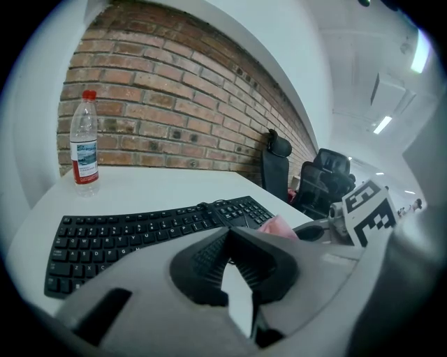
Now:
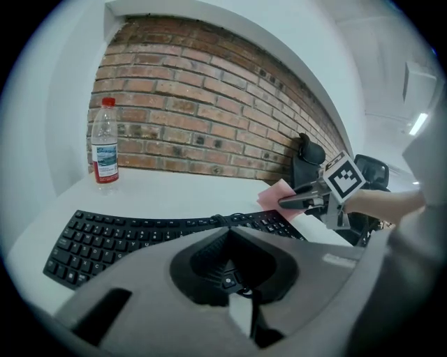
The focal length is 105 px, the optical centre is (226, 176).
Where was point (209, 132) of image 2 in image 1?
[185, 126]
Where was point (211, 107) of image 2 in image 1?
[188, 101]
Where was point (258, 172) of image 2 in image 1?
[231, 164]
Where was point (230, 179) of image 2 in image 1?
[207, 172]
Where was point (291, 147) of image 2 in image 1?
[261, 141]
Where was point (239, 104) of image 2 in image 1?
[215, 101]
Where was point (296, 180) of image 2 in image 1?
[265, 170]
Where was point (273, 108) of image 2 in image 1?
[246, 105]
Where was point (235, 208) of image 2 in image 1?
[216, 197]
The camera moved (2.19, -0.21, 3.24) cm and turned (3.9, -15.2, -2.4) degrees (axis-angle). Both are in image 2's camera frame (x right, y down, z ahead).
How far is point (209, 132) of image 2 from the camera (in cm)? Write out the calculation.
Same point in image 1: (185, 126)
Lens distortion: too large to triangulate
Estimated depth ≈ 41.2 cm
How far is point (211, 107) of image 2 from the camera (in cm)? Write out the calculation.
Same point in image 1: (188, 101)
Lens distortion: too large to triangulate
Estimated depth ≈ 37.6 cm
